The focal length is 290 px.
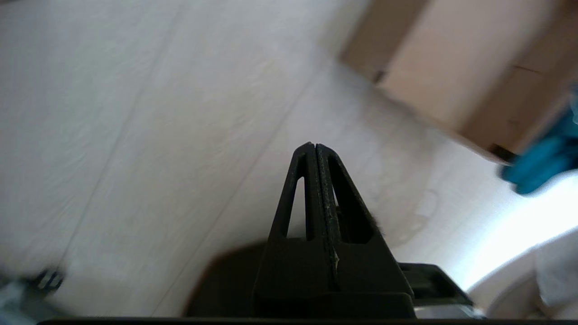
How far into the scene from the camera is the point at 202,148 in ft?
1.430

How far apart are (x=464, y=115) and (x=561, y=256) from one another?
84.4 cm

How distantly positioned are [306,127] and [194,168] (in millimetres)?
185

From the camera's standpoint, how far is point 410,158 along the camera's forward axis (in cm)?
55.9

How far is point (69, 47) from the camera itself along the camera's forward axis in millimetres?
321

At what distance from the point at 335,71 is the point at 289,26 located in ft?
0.310

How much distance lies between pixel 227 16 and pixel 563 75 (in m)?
0.496

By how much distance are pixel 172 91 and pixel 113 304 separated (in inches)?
18.34

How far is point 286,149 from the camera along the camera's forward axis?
47.6cm

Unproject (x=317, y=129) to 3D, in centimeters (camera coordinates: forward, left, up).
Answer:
(46.8, -4.6, 6.0)

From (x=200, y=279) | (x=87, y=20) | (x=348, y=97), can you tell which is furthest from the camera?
(x=200, y=279)

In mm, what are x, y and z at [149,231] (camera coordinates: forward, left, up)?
(500, 239, -111)

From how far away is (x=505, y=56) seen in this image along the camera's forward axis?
1.556ft

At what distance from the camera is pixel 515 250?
87.7 centimetres

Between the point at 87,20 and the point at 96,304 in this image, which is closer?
the point at 87,20

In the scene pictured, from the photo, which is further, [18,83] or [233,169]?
[233,169]

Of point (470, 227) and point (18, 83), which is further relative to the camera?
point (470, 227)

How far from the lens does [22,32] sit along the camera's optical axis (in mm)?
305

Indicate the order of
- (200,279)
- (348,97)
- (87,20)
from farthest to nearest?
1. (200,279)
2. (348,97)
3. (87,20)

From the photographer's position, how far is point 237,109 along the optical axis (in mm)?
414

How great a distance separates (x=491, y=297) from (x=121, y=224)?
1194 mm

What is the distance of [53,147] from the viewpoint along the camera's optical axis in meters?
0.380

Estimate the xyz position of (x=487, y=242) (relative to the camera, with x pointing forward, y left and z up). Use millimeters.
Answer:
(808, -555, -212)
